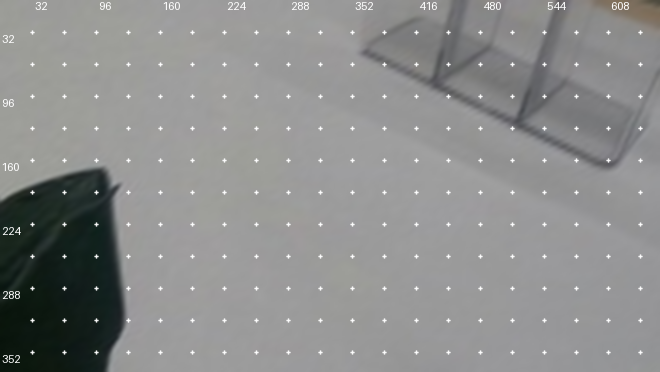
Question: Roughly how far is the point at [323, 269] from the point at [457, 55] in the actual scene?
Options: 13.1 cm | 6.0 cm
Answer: 13.1 cm

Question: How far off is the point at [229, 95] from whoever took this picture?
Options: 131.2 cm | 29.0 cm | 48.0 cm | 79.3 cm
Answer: 29.0 cm

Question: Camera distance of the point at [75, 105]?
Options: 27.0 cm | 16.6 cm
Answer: 27.0 cm

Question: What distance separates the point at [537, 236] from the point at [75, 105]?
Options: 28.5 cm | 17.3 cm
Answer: 17.3 cm

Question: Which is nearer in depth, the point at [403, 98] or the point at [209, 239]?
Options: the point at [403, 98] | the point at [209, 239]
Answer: the point at [209, 239]

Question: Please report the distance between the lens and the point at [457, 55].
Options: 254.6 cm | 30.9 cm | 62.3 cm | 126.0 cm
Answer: 30.9 cm

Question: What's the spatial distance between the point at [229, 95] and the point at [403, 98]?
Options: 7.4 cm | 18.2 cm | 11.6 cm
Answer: 7.4 cm

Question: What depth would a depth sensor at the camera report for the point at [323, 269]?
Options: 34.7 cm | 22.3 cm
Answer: 22.3 cm

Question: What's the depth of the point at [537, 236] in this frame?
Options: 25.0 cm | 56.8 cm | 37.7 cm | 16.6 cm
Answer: 25.0 cm

